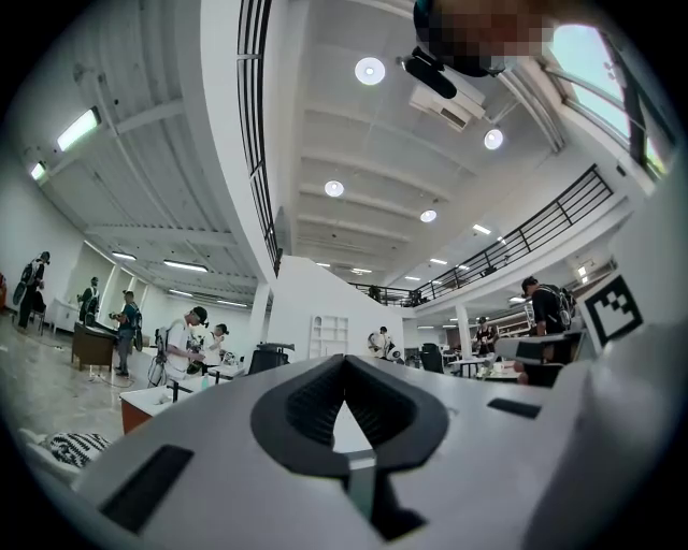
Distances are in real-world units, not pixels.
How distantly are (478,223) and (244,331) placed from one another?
10.902 meters

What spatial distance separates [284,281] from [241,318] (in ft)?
10.216

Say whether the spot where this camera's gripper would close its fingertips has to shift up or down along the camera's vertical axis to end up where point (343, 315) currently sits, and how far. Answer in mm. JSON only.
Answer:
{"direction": "down", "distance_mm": 1157}

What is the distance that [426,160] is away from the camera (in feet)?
14.654

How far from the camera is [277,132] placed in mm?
2807

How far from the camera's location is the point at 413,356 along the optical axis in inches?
300.92

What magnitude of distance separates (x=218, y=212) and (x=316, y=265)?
3488mm

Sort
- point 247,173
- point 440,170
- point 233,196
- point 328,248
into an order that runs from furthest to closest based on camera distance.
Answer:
point 328,248
point 440,170
point 247,173
point 233,196

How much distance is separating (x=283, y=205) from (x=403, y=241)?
6.381m

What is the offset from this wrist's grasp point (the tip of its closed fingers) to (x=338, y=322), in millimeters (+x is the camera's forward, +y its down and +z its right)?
(4458, 1337, -169)

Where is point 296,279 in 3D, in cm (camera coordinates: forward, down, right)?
(486.0, 15.8, -145.5)

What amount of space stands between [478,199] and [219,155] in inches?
284.08

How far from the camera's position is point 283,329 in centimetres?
415.2

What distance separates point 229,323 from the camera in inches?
224.50

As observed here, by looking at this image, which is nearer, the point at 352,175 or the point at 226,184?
the point at 226,184

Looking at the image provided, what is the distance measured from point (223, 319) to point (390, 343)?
644.3cm

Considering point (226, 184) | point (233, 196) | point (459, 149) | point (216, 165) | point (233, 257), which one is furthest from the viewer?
point (459, 149)

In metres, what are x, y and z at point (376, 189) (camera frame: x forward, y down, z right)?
(5.874, -3.344, 1.297)

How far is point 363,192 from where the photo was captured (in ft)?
19.819

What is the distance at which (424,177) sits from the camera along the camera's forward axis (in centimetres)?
509.3

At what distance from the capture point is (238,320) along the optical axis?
586.5 centimetres

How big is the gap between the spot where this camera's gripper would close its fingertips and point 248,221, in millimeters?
2474

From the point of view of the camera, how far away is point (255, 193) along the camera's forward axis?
247.5cm

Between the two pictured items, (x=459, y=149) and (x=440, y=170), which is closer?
(x=459, y=149)

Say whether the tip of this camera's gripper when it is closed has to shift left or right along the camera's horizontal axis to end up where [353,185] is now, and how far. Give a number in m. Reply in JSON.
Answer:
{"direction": "right", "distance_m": 0.354}

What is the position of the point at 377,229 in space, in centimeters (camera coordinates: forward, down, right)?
(788.9, -228.3, 171.4)

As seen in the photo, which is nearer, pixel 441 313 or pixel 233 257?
pixel 233 257
